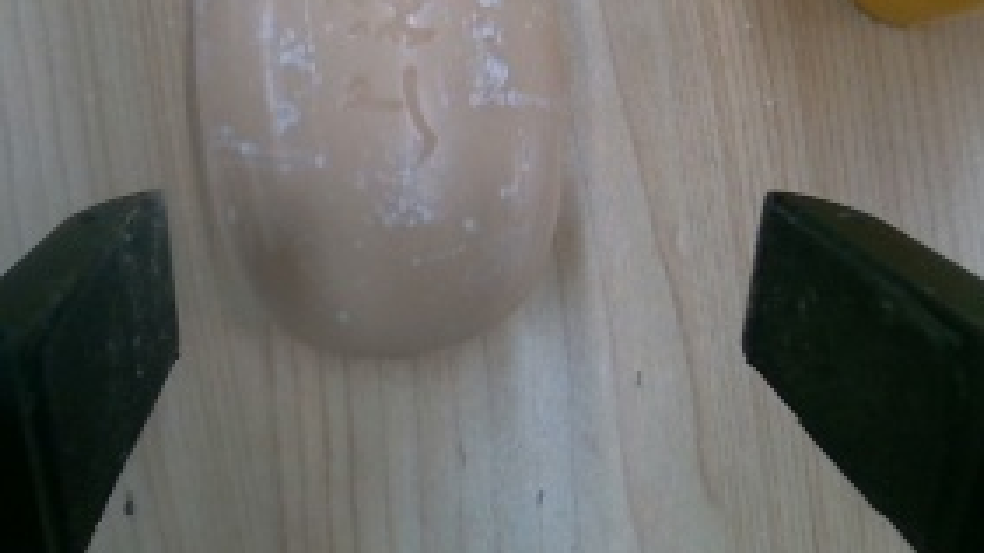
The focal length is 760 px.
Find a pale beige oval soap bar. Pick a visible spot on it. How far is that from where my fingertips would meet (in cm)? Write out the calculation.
Where the fingertips would meet: pixel (461, 239), depth ≈ 11.2 cm
Pale beige oval soap bar: pixel (383, 82), depth ≈ 11.1 cm
Forward = object depth - fingertip depth = 11.1 - 11.2 = -0.1 cm
Right of the fingertips ≈ -1.1 cm
Down from the fingertips ≈ -2.3 cm
Distance = √(forward² + right² + down²) = √((-0.1)² + (-1.1)² + (-2.3)²) = 2.6 cm
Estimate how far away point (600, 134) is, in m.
0.142
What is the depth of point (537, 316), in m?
0.141
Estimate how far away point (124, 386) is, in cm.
8.3
